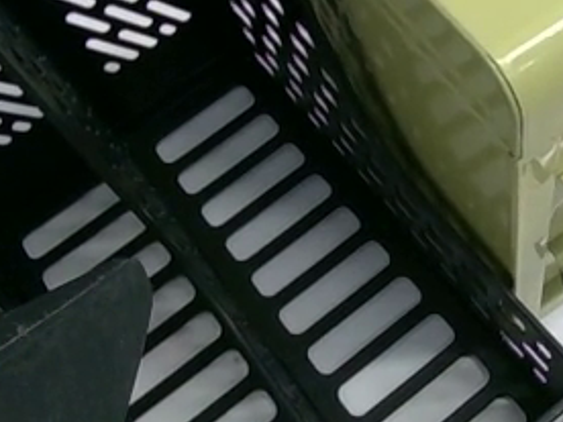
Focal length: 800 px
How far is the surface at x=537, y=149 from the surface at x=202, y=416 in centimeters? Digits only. 22
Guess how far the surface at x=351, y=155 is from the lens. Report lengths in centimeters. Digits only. 36
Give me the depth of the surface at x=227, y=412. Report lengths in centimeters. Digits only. 36
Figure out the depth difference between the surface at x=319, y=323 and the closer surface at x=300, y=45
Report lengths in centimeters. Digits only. 7
